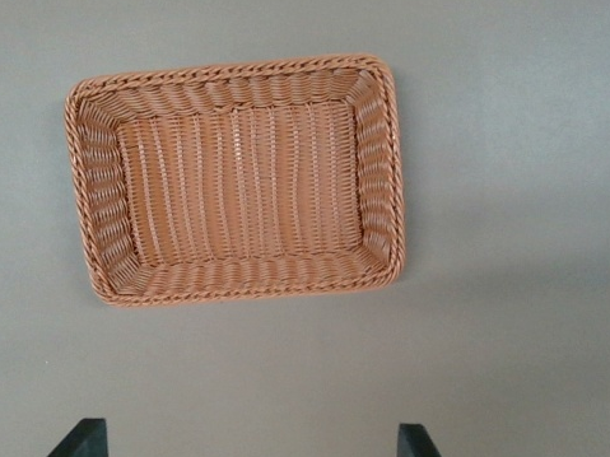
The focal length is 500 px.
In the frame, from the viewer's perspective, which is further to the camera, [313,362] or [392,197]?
[313,362]

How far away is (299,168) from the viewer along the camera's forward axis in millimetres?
580

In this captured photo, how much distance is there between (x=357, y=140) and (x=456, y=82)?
130 mm

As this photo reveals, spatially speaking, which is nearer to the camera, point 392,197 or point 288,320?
point 392,197

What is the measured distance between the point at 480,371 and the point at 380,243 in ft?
0.72

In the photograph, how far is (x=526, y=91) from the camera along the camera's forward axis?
1.916ft

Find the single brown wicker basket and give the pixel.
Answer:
(102, 278)

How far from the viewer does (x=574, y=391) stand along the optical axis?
62.0 cm

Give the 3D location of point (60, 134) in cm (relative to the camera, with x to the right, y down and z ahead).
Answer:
(-28.6, -11.0, 57.2)

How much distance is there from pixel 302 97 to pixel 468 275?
28.8cm

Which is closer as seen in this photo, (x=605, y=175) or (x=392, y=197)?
(x=392, y=197)

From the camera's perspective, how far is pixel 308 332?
1.982 feet

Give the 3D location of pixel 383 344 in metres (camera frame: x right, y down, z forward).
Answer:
(0.098, 0.144, 0.608)

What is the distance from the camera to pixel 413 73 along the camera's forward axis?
0.58m

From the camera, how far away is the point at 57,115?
570 mm

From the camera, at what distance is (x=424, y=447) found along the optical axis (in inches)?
5.10

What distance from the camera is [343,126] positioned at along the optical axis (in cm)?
57.7

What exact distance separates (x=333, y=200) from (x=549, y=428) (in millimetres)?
405
